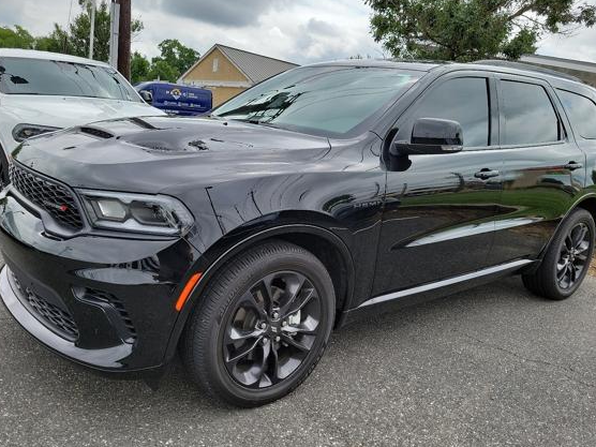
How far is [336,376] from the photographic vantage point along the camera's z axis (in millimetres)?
2715

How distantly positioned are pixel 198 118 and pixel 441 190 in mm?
1498

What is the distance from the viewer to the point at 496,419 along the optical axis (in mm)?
2487

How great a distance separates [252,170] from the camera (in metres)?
2.18

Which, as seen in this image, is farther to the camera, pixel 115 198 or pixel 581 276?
pixel 581 276

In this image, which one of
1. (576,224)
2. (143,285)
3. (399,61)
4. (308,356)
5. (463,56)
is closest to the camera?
(143,285)

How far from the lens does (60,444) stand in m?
2.01

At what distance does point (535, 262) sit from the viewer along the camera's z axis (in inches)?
156

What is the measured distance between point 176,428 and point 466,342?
6.51ft

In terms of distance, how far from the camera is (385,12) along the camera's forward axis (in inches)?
439

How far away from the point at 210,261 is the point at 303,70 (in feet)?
6.90

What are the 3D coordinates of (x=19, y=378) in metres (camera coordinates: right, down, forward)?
(-1.30, 0.73, 2.41)

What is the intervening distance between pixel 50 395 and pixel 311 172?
154 centimetres

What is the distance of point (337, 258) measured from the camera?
251cm

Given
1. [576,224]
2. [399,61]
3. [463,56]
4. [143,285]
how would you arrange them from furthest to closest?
[463,56] > [576,224] > [399,61] > [143,285]

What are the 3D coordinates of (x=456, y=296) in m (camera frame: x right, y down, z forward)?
(1.29, 0.59, 4.20)

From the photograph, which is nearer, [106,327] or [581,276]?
[106,327]

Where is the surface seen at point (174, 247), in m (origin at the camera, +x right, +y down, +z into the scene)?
(-0.46, 0.09, 1.93)

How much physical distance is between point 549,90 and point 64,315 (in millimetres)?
3645

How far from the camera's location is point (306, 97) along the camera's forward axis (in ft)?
10.5

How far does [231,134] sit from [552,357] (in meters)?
2.43

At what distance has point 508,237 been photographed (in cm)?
347

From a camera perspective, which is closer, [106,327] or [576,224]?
[106,327]
